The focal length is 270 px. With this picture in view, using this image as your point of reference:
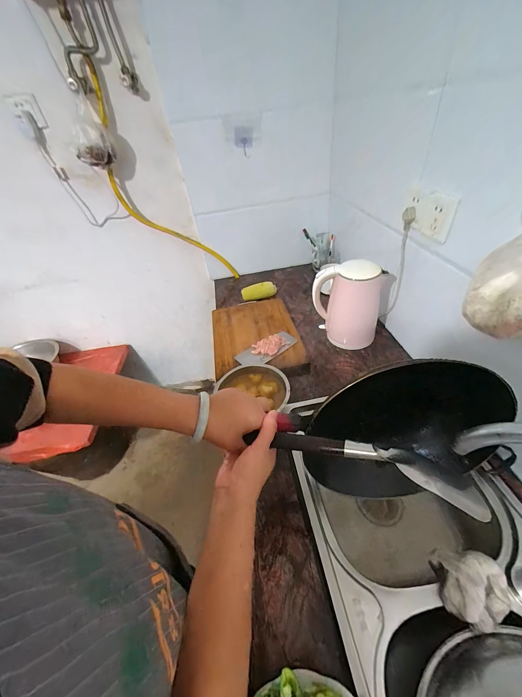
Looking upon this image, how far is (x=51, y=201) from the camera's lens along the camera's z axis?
1.16 metres

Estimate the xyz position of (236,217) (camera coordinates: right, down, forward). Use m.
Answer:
(-0.107, -0.571, 1.163)

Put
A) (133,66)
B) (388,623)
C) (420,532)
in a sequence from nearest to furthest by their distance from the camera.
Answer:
1. (388,623)
2. (420,532)
3. (133,66)

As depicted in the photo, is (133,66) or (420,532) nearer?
(420,532)

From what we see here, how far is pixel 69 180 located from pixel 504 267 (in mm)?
1438

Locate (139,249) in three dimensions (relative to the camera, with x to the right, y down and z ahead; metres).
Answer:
(-0.566, -0.462, 1.240)

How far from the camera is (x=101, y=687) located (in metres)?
0.15

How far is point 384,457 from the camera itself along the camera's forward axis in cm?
35.5

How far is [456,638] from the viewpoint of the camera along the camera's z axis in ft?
1.28

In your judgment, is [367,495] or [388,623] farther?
[367,495]

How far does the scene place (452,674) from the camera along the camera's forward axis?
1.181 feet

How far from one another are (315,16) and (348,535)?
120.3cm

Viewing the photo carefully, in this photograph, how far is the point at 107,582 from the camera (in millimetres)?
211

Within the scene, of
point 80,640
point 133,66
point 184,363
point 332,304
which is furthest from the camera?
point 184,363

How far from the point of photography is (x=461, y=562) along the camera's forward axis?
42.6 cm

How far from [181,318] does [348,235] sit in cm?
96.8

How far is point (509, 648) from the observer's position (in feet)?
1.19

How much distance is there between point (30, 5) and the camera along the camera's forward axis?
86.9cm

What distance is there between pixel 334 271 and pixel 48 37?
4.314 feet

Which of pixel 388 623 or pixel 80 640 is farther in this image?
pixel 388 623

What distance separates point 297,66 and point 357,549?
3.963 feet

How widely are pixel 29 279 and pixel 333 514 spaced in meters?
1.67

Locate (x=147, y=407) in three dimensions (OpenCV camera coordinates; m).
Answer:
(-0.155, 0.081, 0.363)
